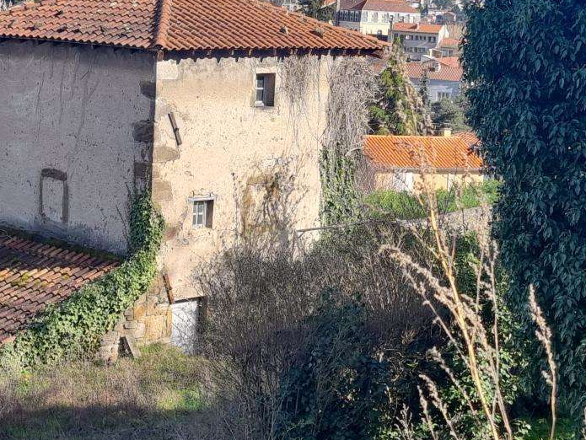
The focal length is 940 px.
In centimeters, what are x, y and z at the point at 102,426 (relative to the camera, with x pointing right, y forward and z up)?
(-230, 1149, -250)

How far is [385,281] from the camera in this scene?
1187cm

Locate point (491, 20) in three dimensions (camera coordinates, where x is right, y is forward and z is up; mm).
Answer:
(1950, 9119, 1955)

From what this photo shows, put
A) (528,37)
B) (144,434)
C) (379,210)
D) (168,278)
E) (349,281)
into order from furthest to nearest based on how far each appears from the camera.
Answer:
(379,210) > (168,278) > (349,281) > (144,434) > (528,37)

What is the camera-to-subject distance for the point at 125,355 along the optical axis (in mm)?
14767

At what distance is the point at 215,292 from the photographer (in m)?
14.7

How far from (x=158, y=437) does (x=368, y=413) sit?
231cm

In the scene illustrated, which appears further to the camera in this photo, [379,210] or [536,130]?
[379,210]

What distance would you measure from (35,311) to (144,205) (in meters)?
2.26

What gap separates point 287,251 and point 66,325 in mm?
3928

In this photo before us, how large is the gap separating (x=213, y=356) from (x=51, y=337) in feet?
12.7

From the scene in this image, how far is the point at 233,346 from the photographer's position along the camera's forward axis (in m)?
10.4

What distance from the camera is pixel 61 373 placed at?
13.5m

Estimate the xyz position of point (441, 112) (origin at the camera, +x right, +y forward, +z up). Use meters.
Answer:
(6.95, 43.73, 5.03)

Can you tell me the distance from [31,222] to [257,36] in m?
5.11

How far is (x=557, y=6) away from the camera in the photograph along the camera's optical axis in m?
8.56

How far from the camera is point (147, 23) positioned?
14760 mm

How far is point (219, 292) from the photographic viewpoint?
14.6 meters

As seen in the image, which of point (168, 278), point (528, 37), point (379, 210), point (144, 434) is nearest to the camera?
point (528, 37)

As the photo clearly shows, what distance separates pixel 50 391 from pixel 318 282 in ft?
12.5

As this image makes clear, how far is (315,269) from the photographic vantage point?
13.6 metres

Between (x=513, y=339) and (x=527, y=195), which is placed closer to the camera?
(x=527, y=195)

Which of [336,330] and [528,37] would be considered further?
[336,330]
